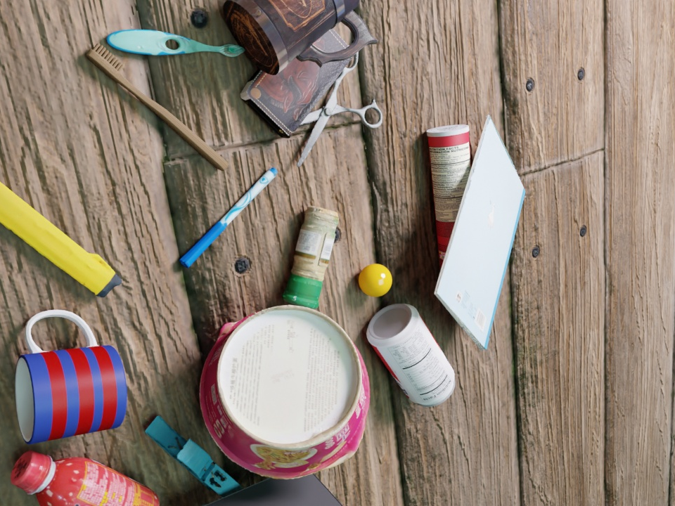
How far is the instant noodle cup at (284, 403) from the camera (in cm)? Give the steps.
Edge pixels: (284, 305), (284, 479)
Actual size across the line of sight ≈ 17.2 cm
Apparent size = 479 - 305 = 174 px
Focal length ≈ 650 px
Distance from the camera = focal length × actual size / apparent size = 650 × 17.2 / 174 = 64.3 cm
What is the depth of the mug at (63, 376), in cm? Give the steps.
Edge pixels: (67, 310), (67, 438)
Actual size across the line of sight ≈ 11.2 cm
Apparent size = 438 - 310 = 128 px
Distance from the camera = focal length × actual size / apparent size = 650 × 11.2 / 128 = 56.9 cm
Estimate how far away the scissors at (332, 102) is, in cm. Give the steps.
Edge pixels: (298, 159), (383, 116)
Actual size across the line of sight ≈ 10.6 cm
Apparent size = √((383 - 298)² + (159 - 116)²) = 95 px
Distance from the camera = focal length × actual size / apparent size = 650 × 10.6 / 95 = 72.5 cm
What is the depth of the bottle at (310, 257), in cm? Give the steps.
Edge pixels: (324, 209), (299, 305)
Actual size across the line of sight ≈ 11.1 cm
Apparent size = √((324 - 299)² + (305 - 209)²) = 99 px
Distance from the camera = focal length × actual size / apparent size = 650 × 11.1 / 99 = 72.9 cm
